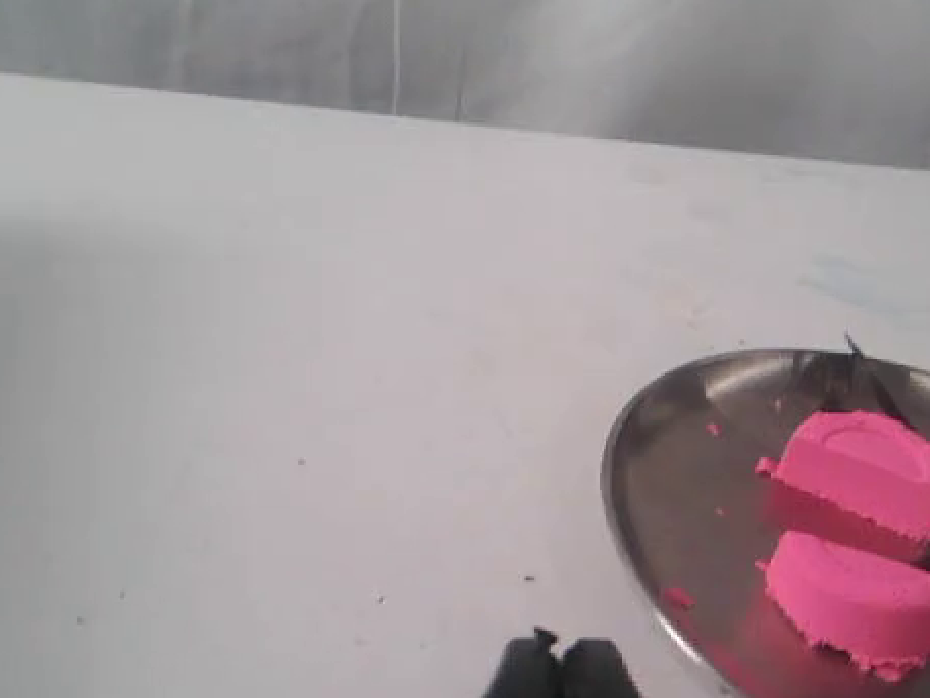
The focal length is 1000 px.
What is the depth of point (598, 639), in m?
0.345
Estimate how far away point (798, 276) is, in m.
0.614
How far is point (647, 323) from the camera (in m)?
0.534
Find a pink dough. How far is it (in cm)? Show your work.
Location: (884, 611)
Edges: (844, 652), (872, 556)
Span in pixels = sqrt((872 - 844)^2 + (652 - 556)^2) = 100 px
Physical span: about 3.6 cm
Depth = focal length * physical span / span in pixels = 1000 * 3.6 / 100 = 36.0 cm
